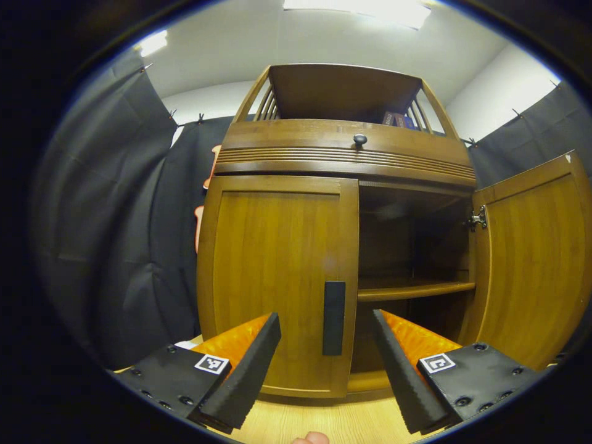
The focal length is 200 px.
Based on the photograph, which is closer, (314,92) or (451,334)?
(451,334)

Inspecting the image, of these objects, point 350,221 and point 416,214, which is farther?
point 416,214

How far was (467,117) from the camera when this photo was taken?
0.980 m

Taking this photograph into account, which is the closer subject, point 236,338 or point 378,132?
point 236,338

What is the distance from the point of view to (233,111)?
122.5cm

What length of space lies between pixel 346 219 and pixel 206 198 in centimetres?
26.0

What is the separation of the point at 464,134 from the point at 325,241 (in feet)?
5.822

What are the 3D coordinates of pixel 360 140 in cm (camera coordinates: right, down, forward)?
(11.7, -17.9, 33.2)

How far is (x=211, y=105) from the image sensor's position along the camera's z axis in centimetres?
127.4

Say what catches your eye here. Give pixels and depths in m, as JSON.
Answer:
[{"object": "brown wooden shoe cabinet", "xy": [340, 154], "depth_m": 0.348}]

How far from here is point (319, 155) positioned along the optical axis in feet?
1.155

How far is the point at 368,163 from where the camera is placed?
0.338 meters

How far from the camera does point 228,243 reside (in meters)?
0.328

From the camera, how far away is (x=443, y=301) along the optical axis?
37.1cm

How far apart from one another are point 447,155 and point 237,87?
1.931 metres

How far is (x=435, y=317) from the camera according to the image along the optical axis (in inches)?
15.44

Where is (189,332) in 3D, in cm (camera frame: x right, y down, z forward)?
(-62.3, 67.4, 81.7)

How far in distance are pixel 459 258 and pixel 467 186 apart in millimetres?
191
